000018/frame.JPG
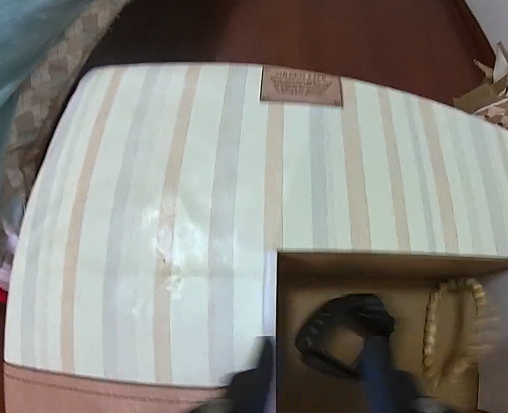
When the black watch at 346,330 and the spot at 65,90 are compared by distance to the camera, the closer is the black watch at 346,330.
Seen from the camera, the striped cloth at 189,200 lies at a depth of 241mm.
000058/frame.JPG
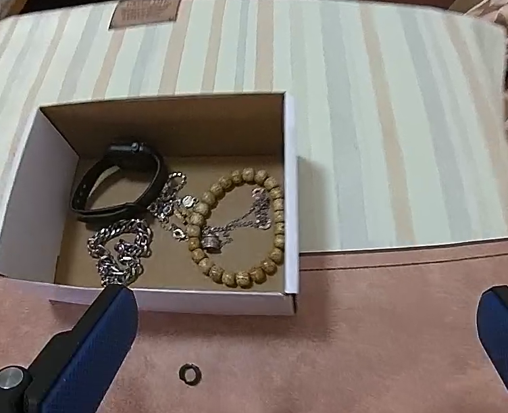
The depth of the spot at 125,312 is 103mm.
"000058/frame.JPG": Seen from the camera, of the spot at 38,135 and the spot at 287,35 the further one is the spot at 287,35.
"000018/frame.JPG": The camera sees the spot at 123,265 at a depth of 223mm.
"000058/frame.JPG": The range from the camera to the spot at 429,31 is 341mm.
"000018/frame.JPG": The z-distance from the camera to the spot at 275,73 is 287mm.
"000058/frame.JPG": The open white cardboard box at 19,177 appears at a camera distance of 239mm.
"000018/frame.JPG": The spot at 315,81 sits 285mm from the camera.
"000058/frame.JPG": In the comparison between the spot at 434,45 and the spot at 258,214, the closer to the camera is the spot at 258,214.
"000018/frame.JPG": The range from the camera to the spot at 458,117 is 278mm.
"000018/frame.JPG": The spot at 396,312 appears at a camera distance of 206mm.
